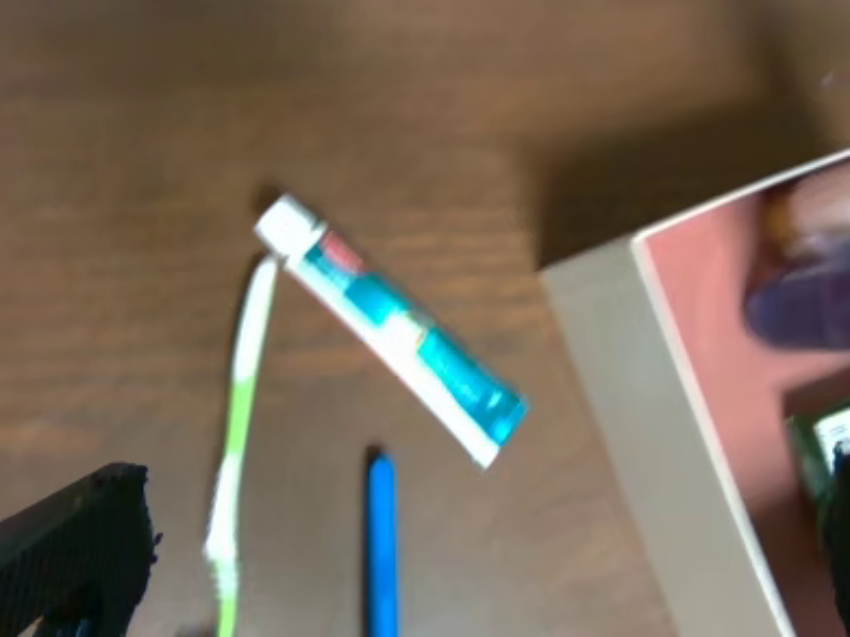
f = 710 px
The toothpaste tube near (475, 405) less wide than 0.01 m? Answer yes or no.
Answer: no
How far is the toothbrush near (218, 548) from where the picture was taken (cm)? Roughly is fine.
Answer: 27 cm
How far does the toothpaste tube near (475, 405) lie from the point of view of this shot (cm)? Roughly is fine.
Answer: 31 cm
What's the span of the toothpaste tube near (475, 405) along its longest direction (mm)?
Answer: 144 mm
